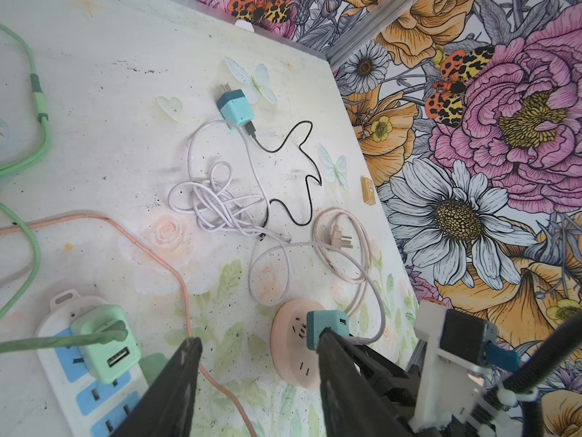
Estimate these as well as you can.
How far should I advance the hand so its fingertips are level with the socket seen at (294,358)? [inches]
5.2 in
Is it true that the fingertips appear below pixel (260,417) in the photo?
no
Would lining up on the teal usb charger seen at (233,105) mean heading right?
no
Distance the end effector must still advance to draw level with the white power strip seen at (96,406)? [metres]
0.041 m
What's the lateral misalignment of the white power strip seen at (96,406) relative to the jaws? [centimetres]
left: 11.7 cm
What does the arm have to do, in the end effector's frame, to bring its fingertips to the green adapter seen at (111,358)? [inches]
left: 3.6 in, down: 2.4 in and forward: 1.6 in
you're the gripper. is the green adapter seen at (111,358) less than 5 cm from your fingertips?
no
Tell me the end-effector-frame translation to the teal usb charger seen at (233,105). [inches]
left: 1.3 in, up: 2.1 in and forward: 12.8 in
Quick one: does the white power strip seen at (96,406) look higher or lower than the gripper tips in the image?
lower
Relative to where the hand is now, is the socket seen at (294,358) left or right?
right
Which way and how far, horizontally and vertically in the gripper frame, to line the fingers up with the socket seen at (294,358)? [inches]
right: 1.7 in and down: 7.8 in
